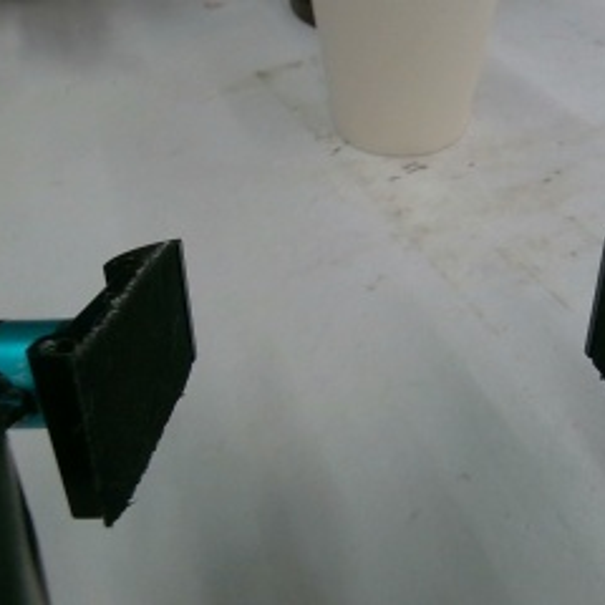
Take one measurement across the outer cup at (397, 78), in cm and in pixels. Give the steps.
Actual span ≈ 5.3 cm
Opposite edges: (326, 78), (477, 78)
Apparent span = 477 − 326 = 151 px
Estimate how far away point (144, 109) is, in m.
0.23
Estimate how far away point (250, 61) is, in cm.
25.9
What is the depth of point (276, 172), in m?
0.20
